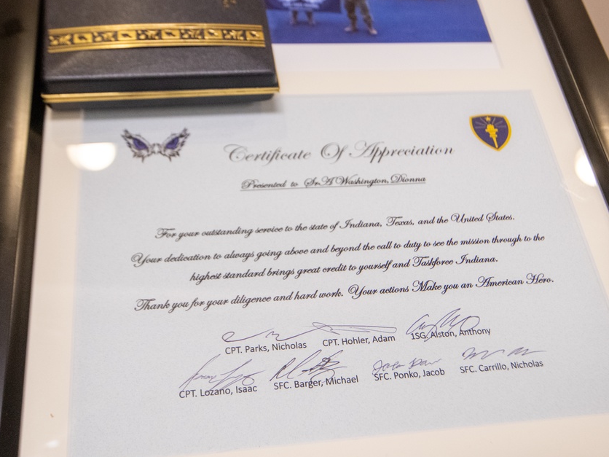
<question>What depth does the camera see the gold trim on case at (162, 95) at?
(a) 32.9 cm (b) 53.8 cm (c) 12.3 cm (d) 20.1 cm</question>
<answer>a</answer>
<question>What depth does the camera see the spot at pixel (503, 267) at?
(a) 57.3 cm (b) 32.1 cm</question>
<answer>b</answer>
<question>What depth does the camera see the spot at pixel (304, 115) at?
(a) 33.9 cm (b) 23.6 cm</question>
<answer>a</answer>
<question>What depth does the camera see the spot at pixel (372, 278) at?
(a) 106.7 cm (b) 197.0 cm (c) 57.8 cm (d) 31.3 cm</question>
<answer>d</answer>
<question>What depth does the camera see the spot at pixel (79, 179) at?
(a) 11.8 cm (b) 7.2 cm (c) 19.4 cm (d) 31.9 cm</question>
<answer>d</answer>
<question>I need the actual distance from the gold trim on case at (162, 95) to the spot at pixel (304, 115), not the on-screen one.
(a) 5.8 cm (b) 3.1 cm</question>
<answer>a</answer>
